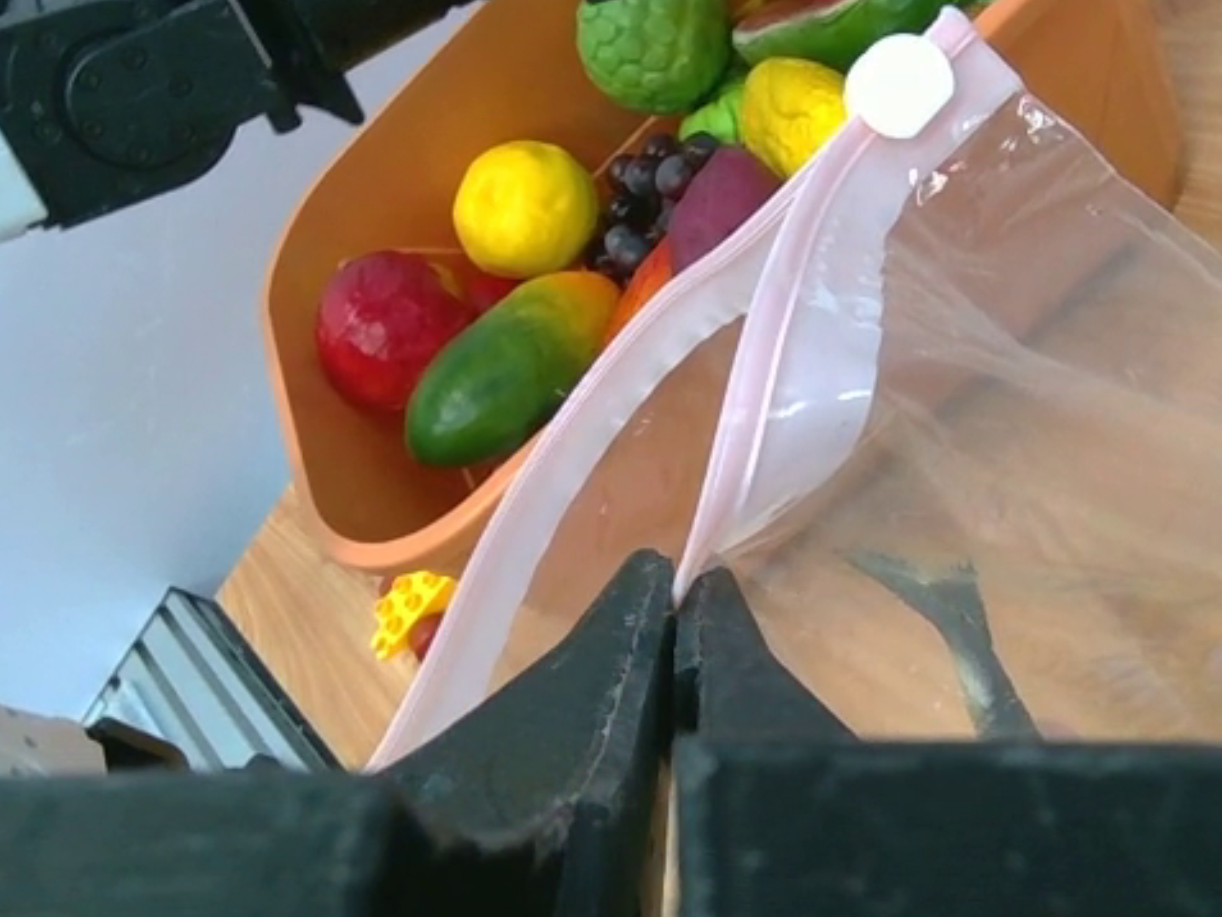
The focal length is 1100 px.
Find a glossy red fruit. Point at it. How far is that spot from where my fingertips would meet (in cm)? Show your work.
Where the fingertips would meet: pixel (680, 580), depth ≈ 14.9 cm
Glossy red fruit: pixel (393, 318), depth ≈ 49.4 cm
Ahead = object depth − fingertip depth = 49.4 − 14.9 = 34.5 cm
Right of the fingertips ≈ -14.3 cm
Down from the fingertips ≈ -7.6 cm
Total distance = √(ahead² + right² + down²) = √(34.5² + (-14.3)² + (-7.6)²) = 38.1 cm
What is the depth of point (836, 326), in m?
0.153
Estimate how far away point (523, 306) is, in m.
0.480
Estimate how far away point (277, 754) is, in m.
0.642
